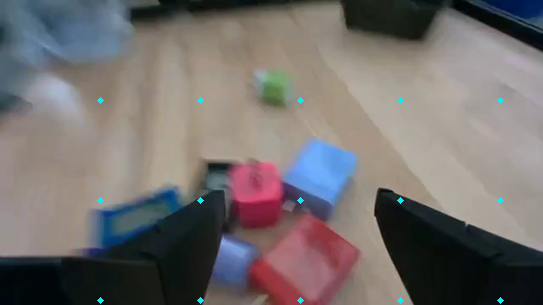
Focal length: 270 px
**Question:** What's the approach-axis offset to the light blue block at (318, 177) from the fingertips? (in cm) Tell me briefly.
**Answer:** Something like 9.4 cm.

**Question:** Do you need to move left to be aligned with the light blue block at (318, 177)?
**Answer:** No

